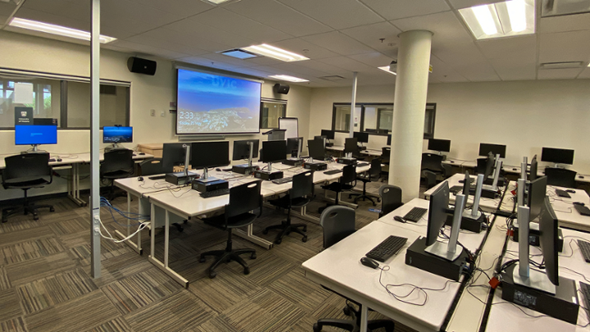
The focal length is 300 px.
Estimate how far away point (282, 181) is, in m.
4.137
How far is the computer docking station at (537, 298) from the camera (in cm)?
153.6
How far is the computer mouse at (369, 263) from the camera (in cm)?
191.5
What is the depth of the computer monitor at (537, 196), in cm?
208.0
